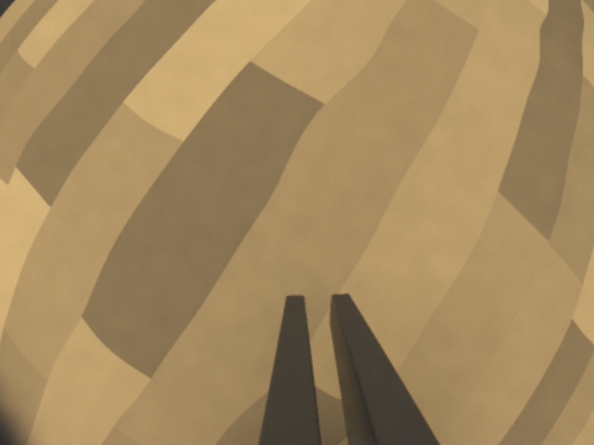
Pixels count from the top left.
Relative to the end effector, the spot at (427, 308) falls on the right.
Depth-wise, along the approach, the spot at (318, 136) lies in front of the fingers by five centimetres.
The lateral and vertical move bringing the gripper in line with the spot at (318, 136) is zero centimetres to the right and six centimetres up.
